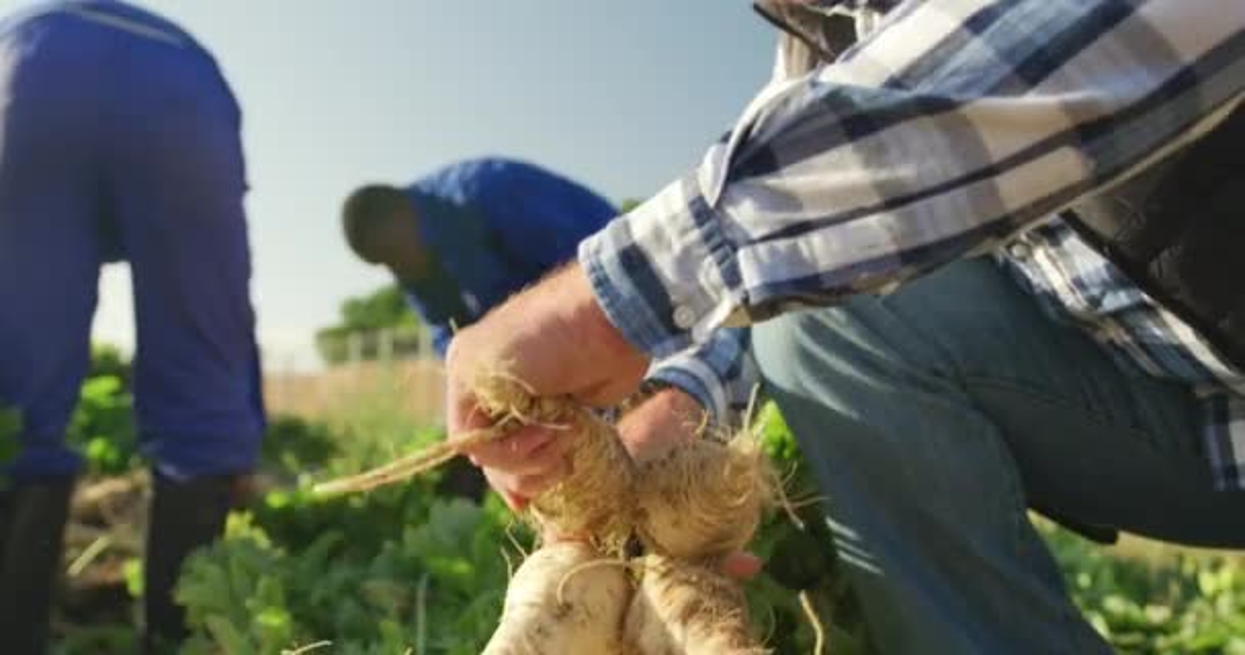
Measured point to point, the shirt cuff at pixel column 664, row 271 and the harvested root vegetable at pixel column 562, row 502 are 24.7cm apart.
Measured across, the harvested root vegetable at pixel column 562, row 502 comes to 8.1cm.
